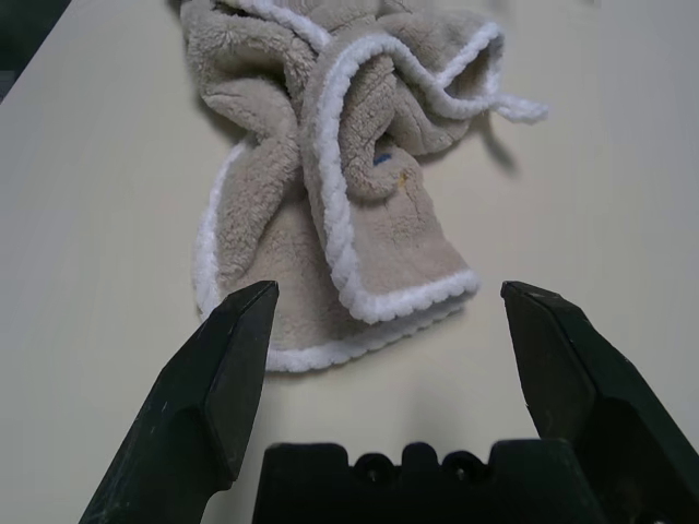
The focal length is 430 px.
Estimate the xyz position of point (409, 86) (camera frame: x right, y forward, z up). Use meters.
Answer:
(0.034, 0.230, 0.095)

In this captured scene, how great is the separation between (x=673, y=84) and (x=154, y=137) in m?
0.484

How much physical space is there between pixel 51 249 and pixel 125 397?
0.198 ft

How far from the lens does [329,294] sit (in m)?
0.191

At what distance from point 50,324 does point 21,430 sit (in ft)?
0.110

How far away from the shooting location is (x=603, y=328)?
0.253 meters

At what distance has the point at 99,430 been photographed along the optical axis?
140 millimetres

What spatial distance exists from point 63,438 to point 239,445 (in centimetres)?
8.3

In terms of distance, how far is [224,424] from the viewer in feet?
0.273

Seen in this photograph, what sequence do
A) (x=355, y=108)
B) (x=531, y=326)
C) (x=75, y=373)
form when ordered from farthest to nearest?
(x=355, y=108) → (x=75, y=373) → (x=531, y=326)

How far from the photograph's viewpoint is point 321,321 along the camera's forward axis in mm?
185

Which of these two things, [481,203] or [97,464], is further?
[481,203]

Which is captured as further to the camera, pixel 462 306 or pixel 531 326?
pixel 462 306

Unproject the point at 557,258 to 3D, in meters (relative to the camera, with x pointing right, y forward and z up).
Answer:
(0.127, 0.259, 0.004)

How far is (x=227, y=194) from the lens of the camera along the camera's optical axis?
7.36 inches

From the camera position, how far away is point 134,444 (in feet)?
0.222

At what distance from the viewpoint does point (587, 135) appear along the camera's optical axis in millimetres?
324

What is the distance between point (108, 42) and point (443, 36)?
6.96 inches

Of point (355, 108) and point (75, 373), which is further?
point (355, 108)

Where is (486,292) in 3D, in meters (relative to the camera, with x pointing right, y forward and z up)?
(0.074, 0.228, -0.015)

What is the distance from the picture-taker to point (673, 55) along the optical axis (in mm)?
450

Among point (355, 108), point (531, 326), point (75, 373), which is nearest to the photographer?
point (531, 326)
